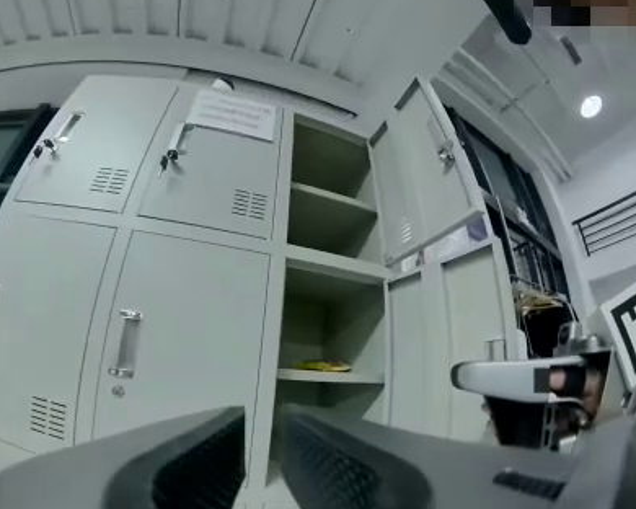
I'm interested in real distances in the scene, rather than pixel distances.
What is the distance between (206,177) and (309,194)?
27.3cm

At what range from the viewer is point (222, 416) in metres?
0.084

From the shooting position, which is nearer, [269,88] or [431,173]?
[431,173]

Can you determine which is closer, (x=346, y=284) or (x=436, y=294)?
(x=436, y=294)

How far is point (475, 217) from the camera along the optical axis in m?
0.393

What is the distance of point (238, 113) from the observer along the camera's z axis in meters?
0.582

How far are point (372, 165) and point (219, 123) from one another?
16.95 inches

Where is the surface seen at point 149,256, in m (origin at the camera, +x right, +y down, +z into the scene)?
(-0.286, -0.003, 0.359)

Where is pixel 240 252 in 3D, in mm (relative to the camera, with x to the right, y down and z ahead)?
(-141, -6, 438)

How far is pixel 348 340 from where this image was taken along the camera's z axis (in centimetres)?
72.3

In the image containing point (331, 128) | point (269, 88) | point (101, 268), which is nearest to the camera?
point (101, 268)

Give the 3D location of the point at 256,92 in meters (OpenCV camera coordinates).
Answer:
(-0.328, -1.008, 1.371)

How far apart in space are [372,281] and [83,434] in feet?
2.085

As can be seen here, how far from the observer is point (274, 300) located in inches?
16.91

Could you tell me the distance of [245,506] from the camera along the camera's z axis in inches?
10.45

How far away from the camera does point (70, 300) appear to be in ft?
0.883

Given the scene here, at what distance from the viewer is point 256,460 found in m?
0.307

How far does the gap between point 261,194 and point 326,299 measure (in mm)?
431

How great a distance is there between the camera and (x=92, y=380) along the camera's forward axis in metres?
0.242

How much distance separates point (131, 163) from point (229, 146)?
0.220 m

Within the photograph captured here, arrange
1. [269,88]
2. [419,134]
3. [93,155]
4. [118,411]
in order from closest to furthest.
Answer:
1. [118,411]
2. [93,155]
3. [419,134]
4. [269,88]

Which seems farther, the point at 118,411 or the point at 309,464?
the point at 118,411

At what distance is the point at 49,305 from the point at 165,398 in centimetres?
25.7
